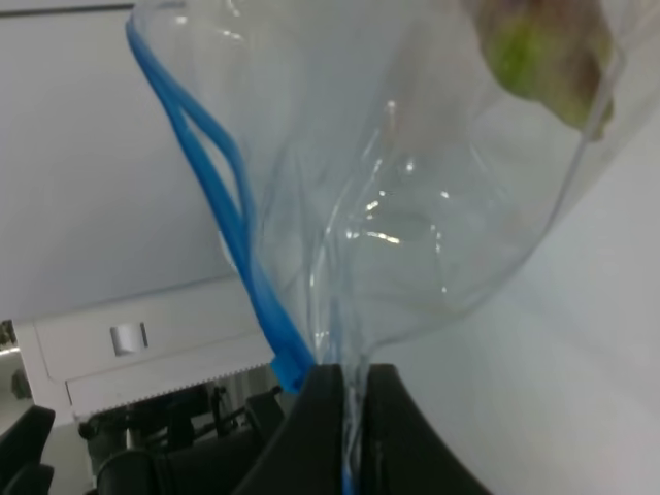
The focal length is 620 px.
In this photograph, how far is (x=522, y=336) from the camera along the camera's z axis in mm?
298

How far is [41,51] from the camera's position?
70.8 centimetres

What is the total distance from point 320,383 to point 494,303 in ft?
0.735

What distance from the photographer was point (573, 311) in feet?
0.860

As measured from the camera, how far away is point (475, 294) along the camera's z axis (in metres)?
0.323

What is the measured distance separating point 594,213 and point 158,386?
1610 millimetres

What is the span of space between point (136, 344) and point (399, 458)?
65.22 inches

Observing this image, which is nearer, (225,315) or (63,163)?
(63,163)

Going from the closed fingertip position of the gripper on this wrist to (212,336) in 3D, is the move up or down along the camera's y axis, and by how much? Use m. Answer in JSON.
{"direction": "down", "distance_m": 0.199}

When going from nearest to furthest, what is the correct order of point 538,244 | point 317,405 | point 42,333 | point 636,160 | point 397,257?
1. point 317,405
2. point 636,160
3. point 538,244
4. point 397,257
5. point 42,333

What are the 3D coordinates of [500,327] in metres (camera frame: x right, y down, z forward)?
(0.087, 0.038, 0.313)

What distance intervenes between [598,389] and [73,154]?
2.348 feet

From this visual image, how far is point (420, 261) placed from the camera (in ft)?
1.140

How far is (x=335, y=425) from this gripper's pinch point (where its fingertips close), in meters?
0.027

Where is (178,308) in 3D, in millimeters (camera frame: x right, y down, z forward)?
(-386, 148, 1616)

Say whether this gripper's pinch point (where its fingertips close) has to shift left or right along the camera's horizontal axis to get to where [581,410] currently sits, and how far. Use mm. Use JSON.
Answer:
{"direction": "right", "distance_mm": 105}

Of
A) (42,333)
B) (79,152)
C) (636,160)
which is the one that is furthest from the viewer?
(42,333)

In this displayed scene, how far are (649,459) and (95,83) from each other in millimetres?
708

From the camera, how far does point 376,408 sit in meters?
0.098

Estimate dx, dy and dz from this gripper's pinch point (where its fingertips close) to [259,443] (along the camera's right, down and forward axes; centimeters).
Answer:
(-7.4, 16.5, 51.7)

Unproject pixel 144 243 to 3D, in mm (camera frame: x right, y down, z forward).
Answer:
(-269, -12, 917)

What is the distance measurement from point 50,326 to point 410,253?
1406mm

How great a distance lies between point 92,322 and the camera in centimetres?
157.2

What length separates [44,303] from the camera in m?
0.925

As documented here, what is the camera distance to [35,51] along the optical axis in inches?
27.77

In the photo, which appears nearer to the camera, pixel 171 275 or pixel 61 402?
pixel 171 275

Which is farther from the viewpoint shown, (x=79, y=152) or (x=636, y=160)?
(x=79, y=152)
